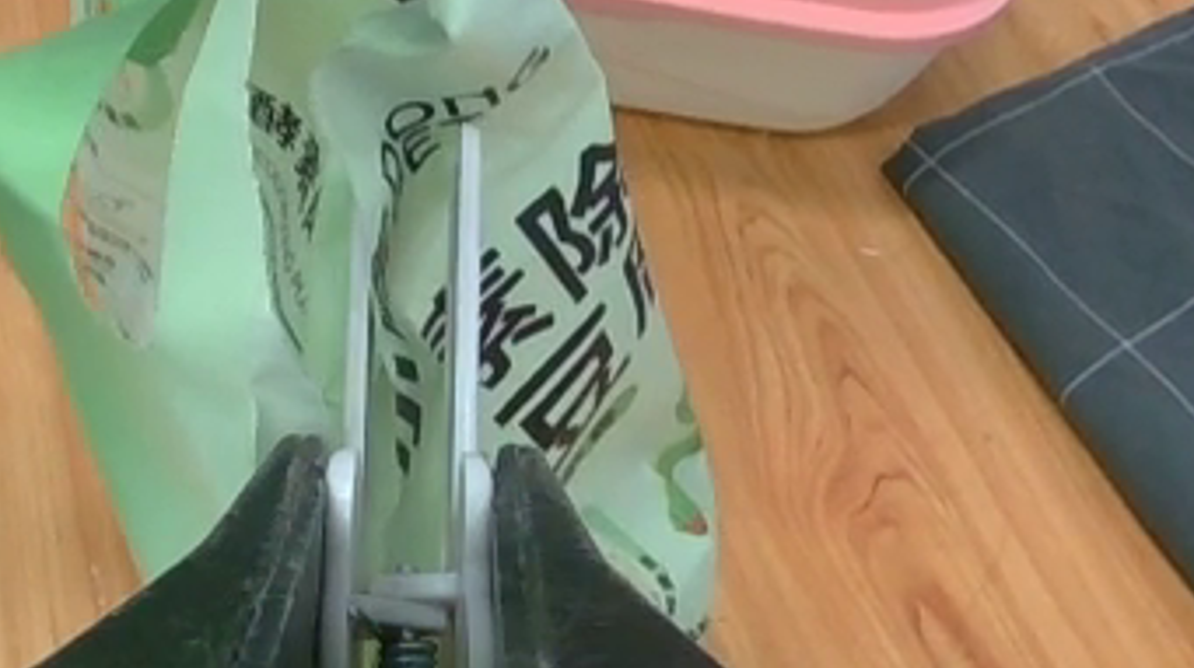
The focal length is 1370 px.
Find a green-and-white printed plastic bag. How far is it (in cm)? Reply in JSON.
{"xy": [176, 162], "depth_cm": 16.1}
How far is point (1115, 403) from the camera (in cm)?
45.2
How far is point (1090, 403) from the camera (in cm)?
45.5
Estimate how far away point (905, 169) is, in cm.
51.4
